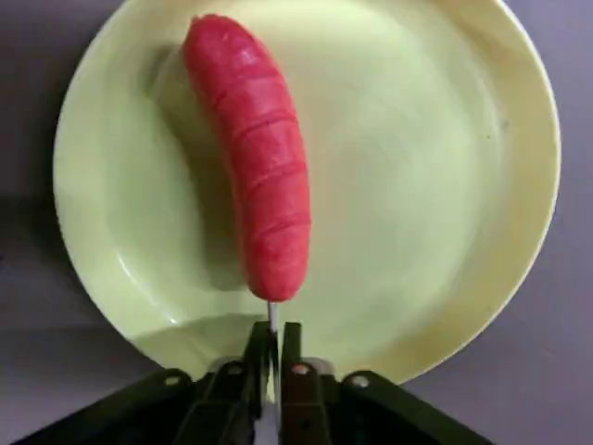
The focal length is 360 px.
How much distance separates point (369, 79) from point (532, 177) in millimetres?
76

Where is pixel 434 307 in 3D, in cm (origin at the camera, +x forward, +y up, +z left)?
(17.1, -3.8, -6.5)

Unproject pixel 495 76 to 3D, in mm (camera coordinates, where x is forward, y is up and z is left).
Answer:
(130, 55, -72)

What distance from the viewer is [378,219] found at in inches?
6.07

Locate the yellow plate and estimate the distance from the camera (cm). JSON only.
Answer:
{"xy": [445, 185], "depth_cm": 15.0}

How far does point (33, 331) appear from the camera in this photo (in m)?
0.167

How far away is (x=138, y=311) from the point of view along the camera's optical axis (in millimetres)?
153

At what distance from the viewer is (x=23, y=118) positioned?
0.129 meters

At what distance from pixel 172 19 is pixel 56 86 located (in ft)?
0.162

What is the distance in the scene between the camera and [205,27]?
0.107m

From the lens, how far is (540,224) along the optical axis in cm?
14.4

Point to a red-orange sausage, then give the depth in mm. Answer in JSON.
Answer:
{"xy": [255, 158], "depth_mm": 113}

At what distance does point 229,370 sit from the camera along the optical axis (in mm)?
109

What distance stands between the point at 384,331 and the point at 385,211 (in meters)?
0.062

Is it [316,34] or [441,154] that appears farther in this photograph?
[441,154]

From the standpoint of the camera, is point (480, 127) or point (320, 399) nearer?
point (320, 399)

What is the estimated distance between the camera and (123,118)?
0.421 ft

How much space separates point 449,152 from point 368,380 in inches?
3.71

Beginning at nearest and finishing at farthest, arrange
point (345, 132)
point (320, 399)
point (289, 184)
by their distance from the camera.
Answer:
point (320, 399)
point (289, 184)
point (345, 132)
